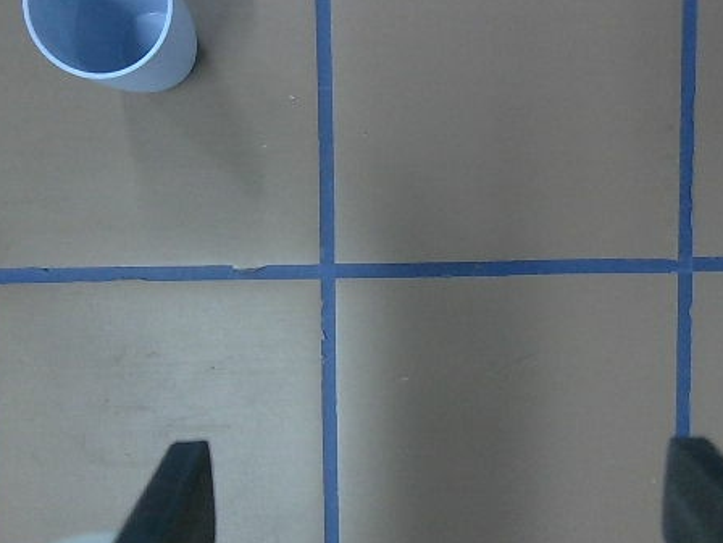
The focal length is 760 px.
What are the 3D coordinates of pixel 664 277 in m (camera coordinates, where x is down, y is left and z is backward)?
(0.004, -0.202, -0.498)

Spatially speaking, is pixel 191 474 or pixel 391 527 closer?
pixel 191 474

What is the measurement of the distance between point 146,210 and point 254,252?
7.7 cm

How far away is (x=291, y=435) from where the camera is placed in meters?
0.512

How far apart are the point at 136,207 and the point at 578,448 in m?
0.338

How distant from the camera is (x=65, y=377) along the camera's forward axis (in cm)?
51.4

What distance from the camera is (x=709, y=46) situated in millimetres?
488

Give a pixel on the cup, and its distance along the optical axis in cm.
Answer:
[108, 26], 48.4 cm

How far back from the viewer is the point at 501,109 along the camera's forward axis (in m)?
0.495

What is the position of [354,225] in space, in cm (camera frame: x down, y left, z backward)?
(-3.1, 0.5, -50.2)

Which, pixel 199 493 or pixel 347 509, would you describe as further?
pixel 347 509

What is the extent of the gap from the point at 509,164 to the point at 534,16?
0.097m

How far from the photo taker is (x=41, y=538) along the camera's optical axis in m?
0.521

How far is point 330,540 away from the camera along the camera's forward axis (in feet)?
1.691

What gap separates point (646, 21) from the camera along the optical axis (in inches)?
19.23

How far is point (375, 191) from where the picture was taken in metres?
0.500

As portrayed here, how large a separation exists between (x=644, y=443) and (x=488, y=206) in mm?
193
